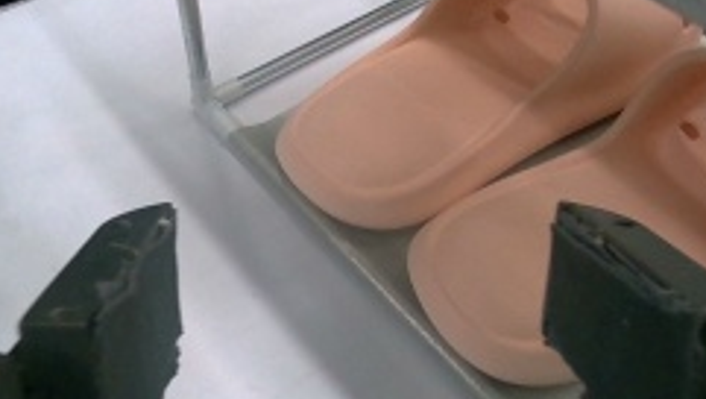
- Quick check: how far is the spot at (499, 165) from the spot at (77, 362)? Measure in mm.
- 258 millimeters
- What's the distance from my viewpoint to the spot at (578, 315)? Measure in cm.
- 9.8 centimeters
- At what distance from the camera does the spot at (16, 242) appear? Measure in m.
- 0.293 meters
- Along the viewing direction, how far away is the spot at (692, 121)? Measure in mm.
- 327 millimeters
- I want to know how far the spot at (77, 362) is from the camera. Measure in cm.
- 7.2 centimeters
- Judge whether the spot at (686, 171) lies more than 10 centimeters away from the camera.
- yes
